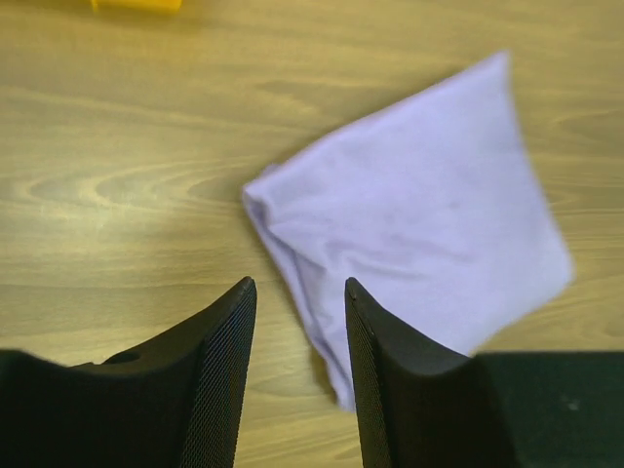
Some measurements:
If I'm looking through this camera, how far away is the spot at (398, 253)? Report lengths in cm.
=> ~30.8 cm.
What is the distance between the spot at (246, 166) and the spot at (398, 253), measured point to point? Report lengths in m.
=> ~0.137 m.
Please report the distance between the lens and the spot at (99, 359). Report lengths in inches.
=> ~9.7 in.
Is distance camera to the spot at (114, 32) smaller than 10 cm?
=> No.
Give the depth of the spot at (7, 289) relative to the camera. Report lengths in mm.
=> ~229 mm.
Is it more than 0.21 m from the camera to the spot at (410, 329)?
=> No.
